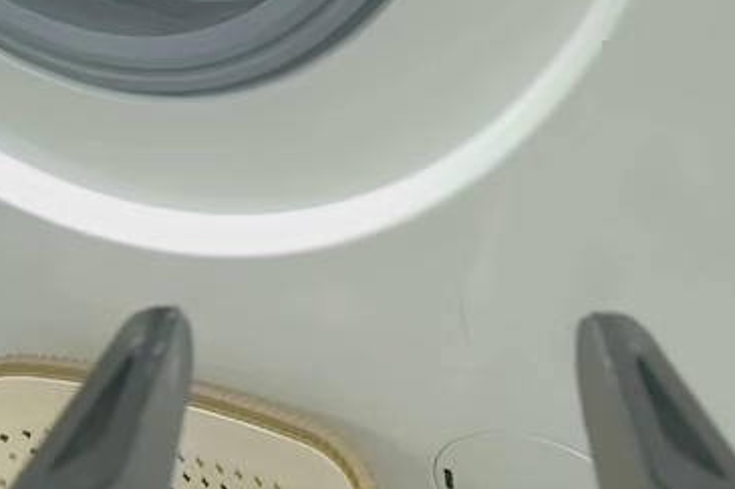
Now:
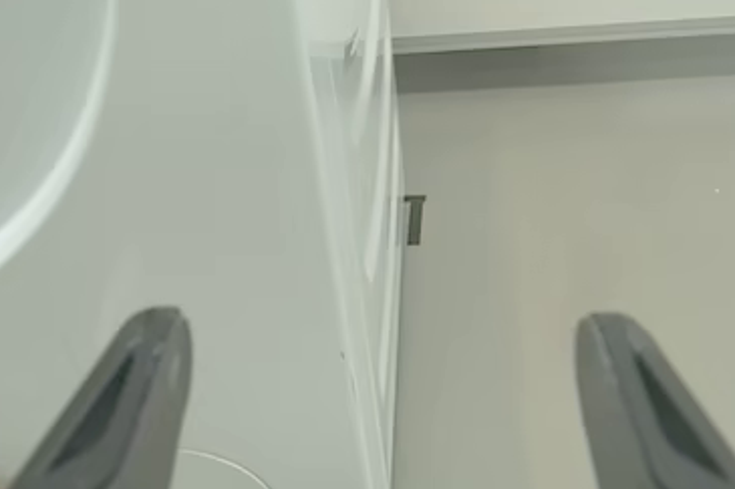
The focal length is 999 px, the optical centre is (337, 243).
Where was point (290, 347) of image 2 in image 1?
[727, 363]
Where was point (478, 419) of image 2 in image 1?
out of view
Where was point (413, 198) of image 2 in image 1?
out of view
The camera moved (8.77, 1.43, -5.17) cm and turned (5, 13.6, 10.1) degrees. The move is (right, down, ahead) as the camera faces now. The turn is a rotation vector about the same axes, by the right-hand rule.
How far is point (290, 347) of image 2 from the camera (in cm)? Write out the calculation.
In image 1: (727, 363)
Lens distortion: small
Corrected for the turn = (727, 363) rotated by (-5, -13.6, -10.1) degrees = (498, 395)
Disparity in x = 498 - 290 = 208 px
Pixels from centre = 498 - 337 = 161 px
Depth = (focal length × move right - pixels from centre × move ahead) / disparity = (999 × 8.77 - 161 × (-5.17)) / 208 = (8761.23 - (-832.37)) / 208 = 9593.6 / 208 = 46.1 cm
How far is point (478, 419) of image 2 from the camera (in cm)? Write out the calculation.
In image 1: out of view, so can't triangulate
Estimated depth ≈ 68.4 cm
